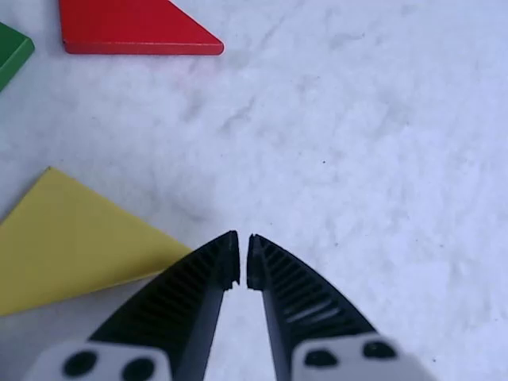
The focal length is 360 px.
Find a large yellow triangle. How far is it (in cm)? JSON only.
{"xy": [72, 239], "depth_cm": 13.2}
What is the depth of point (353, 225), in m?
0.174
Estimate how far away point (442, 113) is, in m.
0.209
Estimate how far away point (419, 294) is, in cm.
17.6
